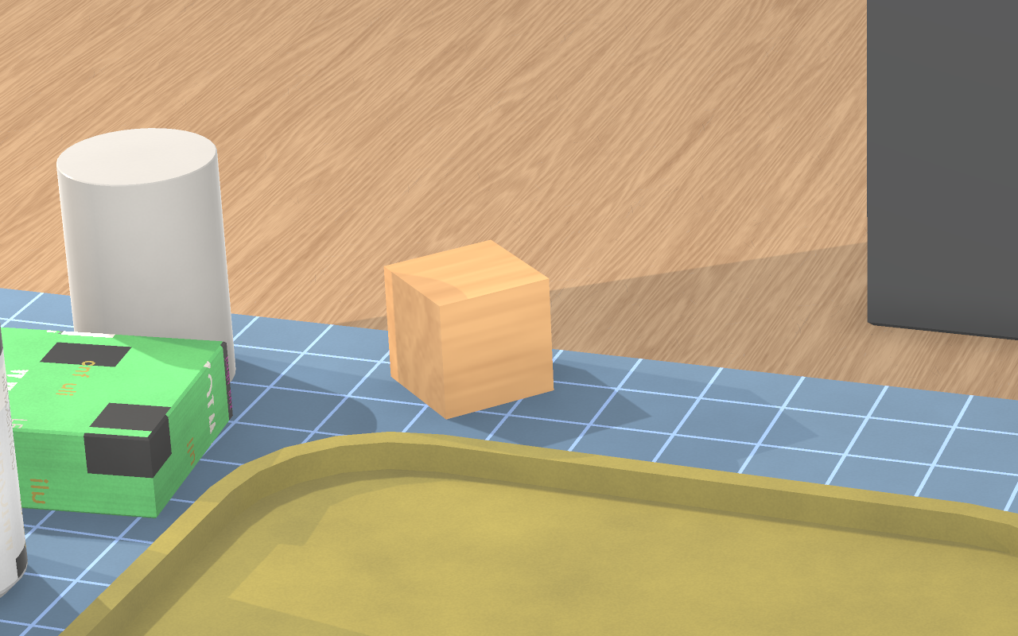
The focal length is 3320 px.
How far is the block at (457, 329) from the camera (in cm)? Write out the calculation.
Actual span ≈ 5.5 cm
Opposite edges: (388, 334), (550, 324)
Span in the image = √((550 - 388)² + (334 - 324)²) = 162 px
Distance from the camera = focal length × actual span / span in the image = 3320 × 5.5 / 162 = 112.7 cm
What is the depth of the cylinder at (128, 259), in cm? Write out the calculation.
Actual span ≈ 5.1 cm
Opposite edges: (67, 265), (225, 251)
Span in the image = √((225 - 67)² + (265 - 251)²) = 159 px
Distance from the camera = focal length × actual span / span in the image = 3320 × 5.1 / 159 = 106.5 cm
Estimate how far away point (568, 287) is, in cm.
272.2
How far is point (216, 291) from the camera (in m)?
1.072
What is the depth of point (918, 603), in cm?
92.6
